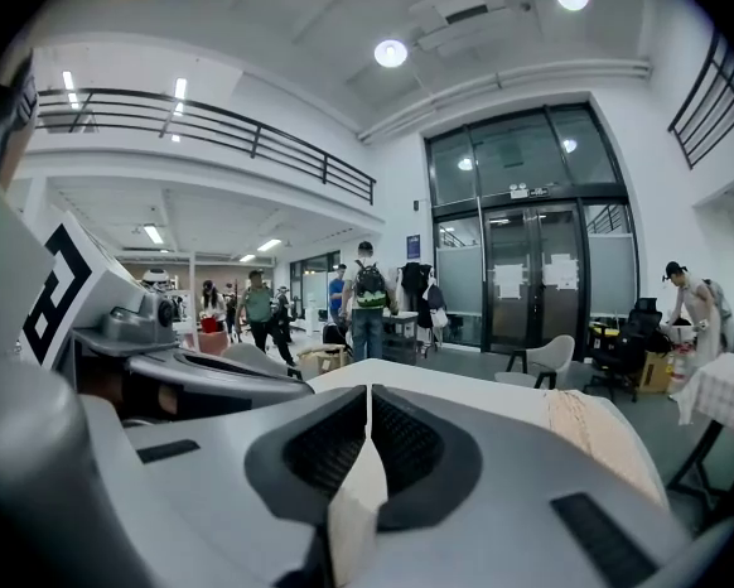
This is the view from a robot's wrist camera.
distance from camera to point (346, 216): 3.1 m
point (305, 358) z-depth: 1.3 m
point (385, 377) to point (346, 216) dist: 2.9 m
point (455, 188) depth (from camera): 3.1 m
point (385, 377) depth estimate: 0.8 m
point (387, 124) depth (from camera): 3.2 m
